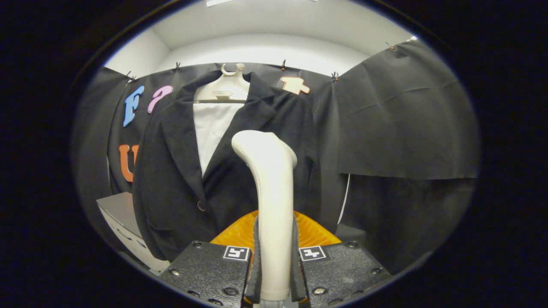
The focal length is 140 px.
<question>How far does the camera sit from the garment steamer near column 269, row 188, in millimetres? Tell me briefly.</question>
<answer>Approximately 111 mm.</answer>
<question>Give me the depth of the white shirt near column 212, row 124. [millimetres] Tell me briefly.</question>
<answer>Around 235 mm.</answer>
<question>Range to the spot at column 180, row 133, in millimetres? Tell me briefly.</question>
<answer>Approximately 206 mm.</answer>
<question>Depth of the spot at column 289, row 59 from the viewer, in millimetres? Answer in a sentence.</question>
<answer>It's 764 mm away.</answer>
<question>Guess how far the spot at column 353, row 149 is from the lens. [millimetres] Tell me briefly.</question>
<answer>Roughly 640 mm from the viewpoint.</answer>
<question>Please tell me the depth of the spot at column 244, row 240 as seen from the camera. [millimetres] Tell me briefly.</question>
<answer>80 mm from the camera.</answer>
<question>Find the depth of the spot at column 327, row 199. [millimetres] Tell me briefly.</question>
<answer>723 mm.</answer>
<question>depth of the spot at column 180, row 72
[millimetres] Tell me briefly.</question>
<answer>Somewhere near 594 mm.</answer>
